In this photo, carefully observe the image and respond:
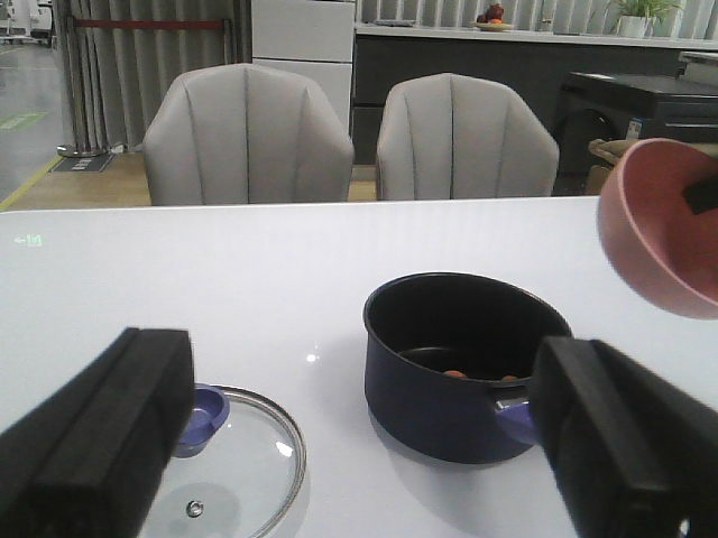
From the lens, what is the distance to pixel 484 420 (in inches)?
15.70

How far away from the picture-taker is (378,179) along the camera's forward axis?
52.36 inches

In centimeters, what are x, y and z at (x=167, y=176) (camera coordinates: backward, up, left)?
(-123.4, 15.1, 42.9)

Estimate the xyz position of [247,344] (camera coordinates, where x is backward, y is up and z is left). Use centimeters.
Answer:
(-56.6, -10.3, 11.6)

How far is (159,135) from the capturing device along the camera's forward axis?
1.219 m

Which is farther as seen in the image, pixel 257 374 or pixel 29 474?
pixel 257 374

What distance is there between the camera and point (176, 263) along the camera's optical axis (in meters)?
0.723

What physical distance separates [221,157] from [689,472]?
1.345 metres

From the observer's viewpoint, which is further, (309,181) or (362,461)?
(309,181)

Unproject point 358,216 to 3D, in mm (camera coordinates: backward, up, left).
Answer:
(-912, 45, 2)

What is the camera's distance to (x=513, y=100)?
4.717ft

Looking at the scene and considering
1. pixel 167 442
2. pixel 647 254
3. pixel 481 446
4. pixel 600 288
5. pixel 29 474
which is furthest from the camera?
pixel 600 288

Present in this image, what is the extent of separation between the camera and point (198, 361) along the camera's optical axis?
0.536 m

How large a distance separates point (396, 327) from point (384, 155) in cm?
82.1

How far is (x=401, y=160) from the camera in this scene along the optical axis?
1344 millimetres

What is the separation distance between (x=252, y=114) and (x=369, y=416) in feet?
3.399

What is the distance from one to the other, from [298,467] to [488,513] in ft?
0.461

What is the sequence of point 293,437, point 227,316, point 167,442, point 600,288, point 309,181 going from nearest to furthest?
point 167,442
point 293,437
point 227,316
point 600,288
point 309,181

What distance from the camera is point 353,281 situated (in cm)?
70.3

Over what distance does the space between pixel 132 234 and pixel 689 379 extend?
2.336 ft

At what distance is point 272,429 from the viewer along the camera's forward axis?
456 millimetres

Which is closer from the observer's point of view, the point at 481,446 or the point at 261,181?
the point at 481,446

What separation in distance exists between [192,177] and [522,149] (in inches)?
32.37
